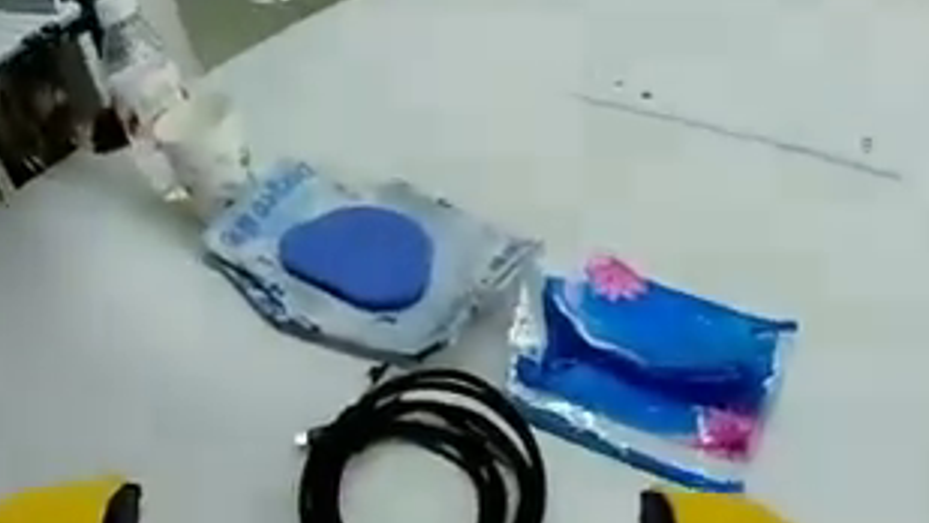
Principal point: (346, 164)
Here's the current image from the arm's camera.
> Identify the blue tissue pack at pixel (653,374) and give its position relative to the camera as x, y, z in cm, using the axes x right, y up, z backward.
(13.2, -8.7, -27.0)
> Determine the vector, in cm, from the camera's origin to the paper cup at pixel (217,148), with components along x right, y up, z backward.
(-10.9, 2.9, -43.8)
